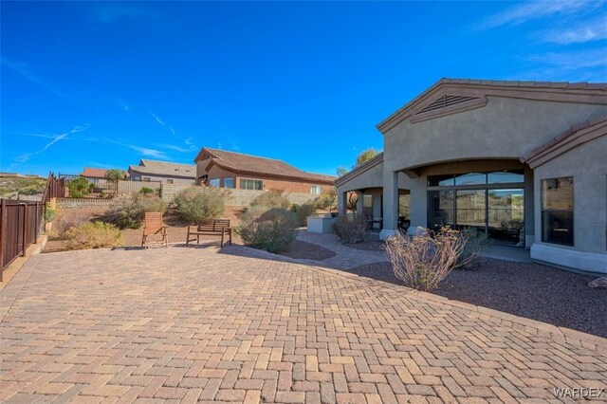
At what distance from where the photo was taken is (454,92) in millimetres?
10125

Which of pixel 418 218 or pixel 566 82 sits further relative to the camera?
pixel 418 218

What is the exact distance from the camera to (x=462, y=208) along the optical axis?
12.0m

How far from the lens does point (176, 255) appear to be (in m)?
8.45

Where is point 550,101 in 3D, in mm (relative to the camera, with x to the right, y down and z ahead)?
(7197, -2915, 8047)

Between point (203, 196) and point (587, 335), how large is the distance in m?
17.3

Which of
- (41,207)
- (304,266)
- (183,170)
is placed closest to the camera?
(304,266)

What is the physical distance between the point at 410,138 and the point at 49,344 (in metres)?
12.0

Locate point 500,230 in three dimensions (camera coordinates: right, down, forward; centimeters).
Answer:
(802, 118, 1126)

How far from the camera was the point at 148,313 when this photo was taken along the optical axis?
4070 millimetres

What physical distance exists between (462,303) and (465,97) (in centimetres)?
810

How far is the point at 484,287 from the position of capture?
5727 millimetres

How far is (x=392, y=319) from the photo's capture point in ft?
13.1

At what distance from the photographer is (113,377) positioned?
2.55 metres

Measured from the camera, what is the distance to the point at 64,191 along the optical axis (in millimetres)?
18578

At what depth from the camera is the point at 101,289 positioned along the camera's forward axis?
5.10 metres

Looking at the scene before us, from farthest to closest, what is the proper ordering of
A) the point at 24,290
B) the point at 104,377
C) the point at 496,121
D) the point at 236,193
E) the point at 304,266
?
the point at 236,193 > the point at 496,121 > the point at 304,266 > the point at 24,290 > the point at 104,377

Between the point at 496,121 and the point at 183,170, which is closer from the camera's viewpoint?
the point at 496,121

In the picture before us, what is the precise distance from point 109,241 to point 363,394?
10820 millimetres

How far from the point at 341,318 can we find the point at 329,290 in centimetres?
130

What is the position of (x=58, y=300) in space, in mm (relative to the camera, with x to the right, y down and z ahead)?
(-4022, 1610, 4531)

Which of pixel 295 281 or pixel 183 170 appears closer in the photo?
pixel 295 281

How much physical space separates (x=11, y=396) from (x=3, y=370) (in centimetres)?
56
